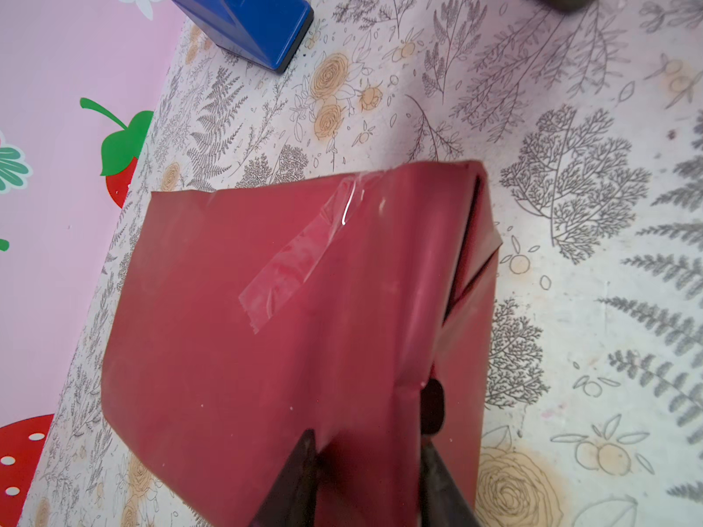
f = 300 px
Q1. Compute the depth of pixel (285, 91) in camera coordinates. Use a full sentence.
A1. The estimated depth of pixel (285, 91) from the camera is 285 mm.

Q2. Compute the depth of pixel (81, 250) in camera coordinates. Use a full sentence.
A2. The estimated depth of pixel (81, 250) from the camera is 440 mm.

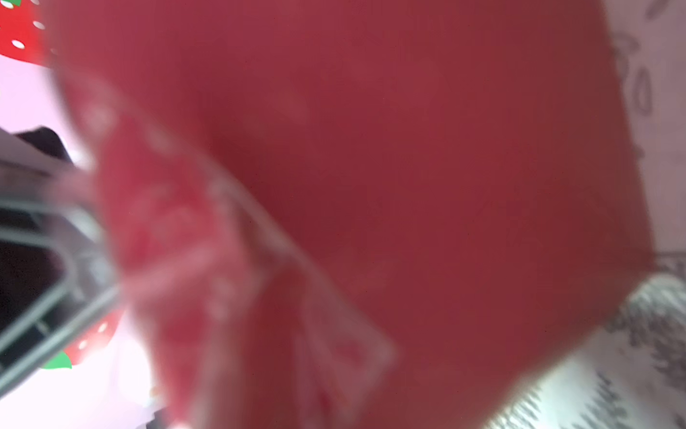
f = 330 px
Q3. Compute the depth of pixel (19, 113) in camera coordinates. Use a full sentence.
A3. The estimated depth of pixel (19, 113) from the camera is 505 mm.

Q4. Compute the depth of pixel (1, 117) in camera coordinates. Use a full sentence.
A4. The estimated depth of pixel (1, 117) from the camera is 494 mm.

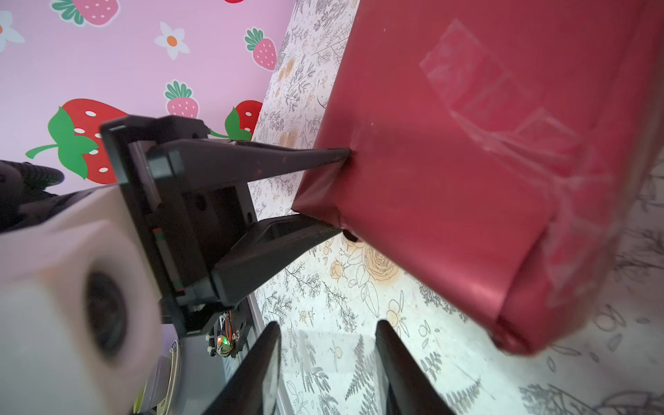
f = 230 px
Q5. Compute the depth of pixel (407, 362) in camera coordinates. Use a full sentence.
A5. The estimated depth of pixel (407, 362) from the camera is 70 mm.

Q6. Compute the depth of pixel (551, 101) in camera coordinates. Use a full sentence.
A6. The estimated depth of pixel (551, 101) from the camera is 59 mm.

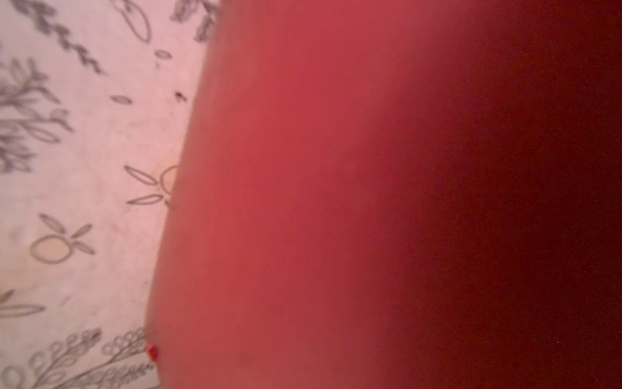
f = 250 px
Q7. Compute the depth of pixel (212, 0) in camera coordinates. Use a full sentence.
A7. The estimated depth of pixel (212, 0) from the camera is 64 mm.

Q8. Compute the depth of pixel (286, 346) in camera coordinates. Use a full sentence.
A8. The estimated depth of pixel (286, 346) from the camera is 48 mm.

